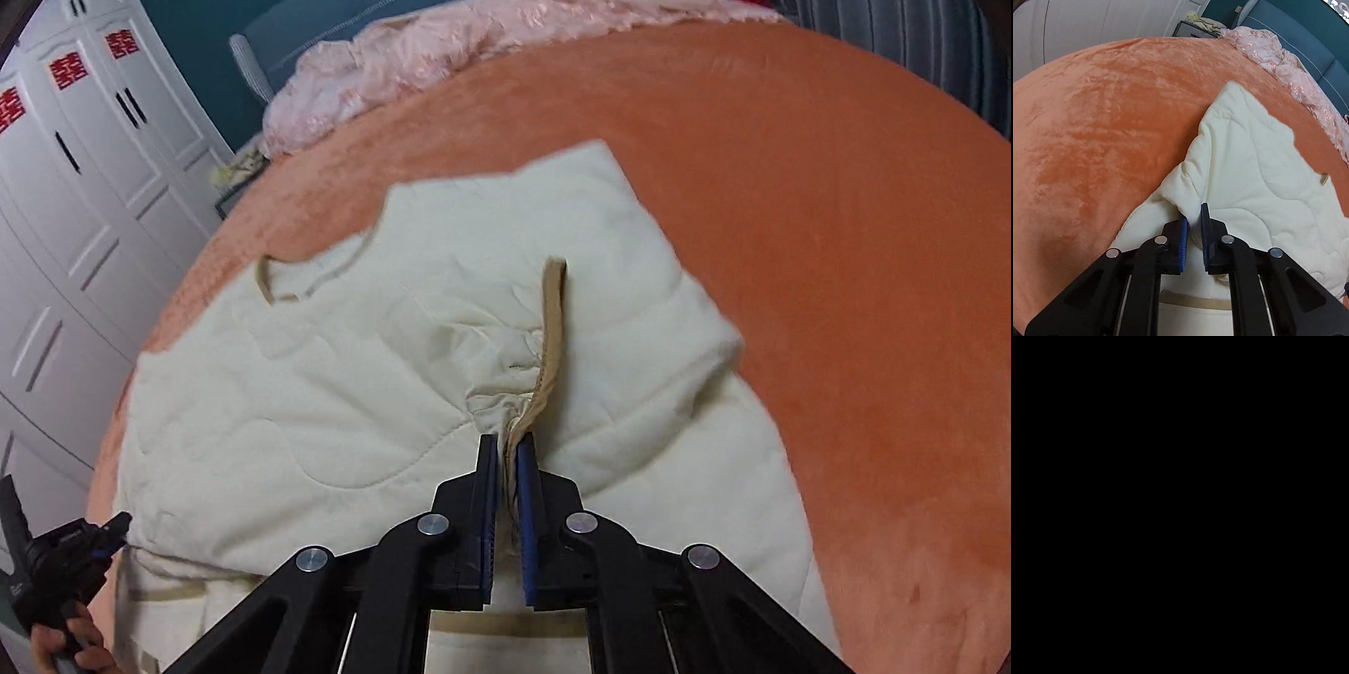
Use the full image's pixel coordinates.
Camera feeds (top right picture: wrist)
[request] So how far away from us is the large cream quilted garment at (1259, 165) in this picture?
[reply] 18.2 centimetres
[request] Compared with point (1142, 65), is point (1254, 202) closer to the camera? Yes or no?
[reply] Yes
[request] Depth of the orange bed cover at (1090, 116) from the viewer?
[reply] 15.5 centimetres
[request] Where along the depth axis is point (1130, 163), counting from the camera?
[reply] 14.9 centimetres
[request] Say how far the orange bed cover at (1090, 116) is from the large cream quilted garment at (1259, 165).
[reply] 21.2 centimetres
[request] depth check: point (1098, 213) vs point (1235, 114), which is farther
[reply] Point (1235, 114)
